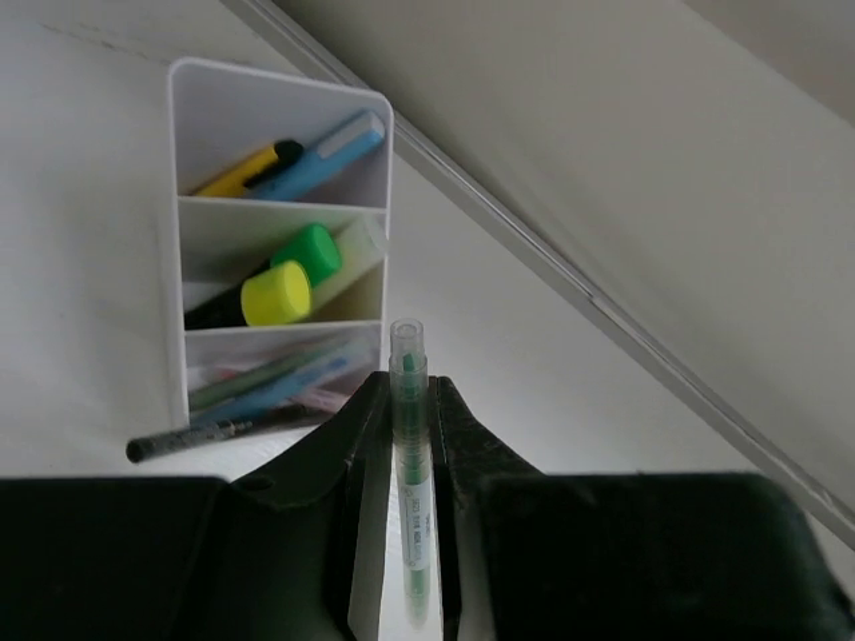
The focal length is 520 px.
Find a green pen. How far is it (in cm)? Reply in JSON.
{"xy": [408, 363], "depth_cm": 13.8}
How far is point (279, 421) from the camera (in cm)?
25.4
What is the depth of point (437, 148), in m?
0.449
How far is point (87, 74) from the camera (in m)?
0.309
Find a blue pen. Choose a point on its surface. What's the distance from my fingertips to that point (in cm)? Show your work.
Where the fingertips would meet: at (410, 385), depth: about 14.9 cm
Blue pen: at (361, 134), depth: about 24.5 cm
Forward = object depth - fingertip depth = 24.5 - 14.9 = 9.6 cm
Right of the fingertips: about -2.7 cm
Down from the fingertips: about -10.7 cm
Distance = sqrt(forward^2 + right^2 + down^2) = sqrt(9.6^2 + (-2.7)^2 + (-10.7)^2) = 14.6 cm
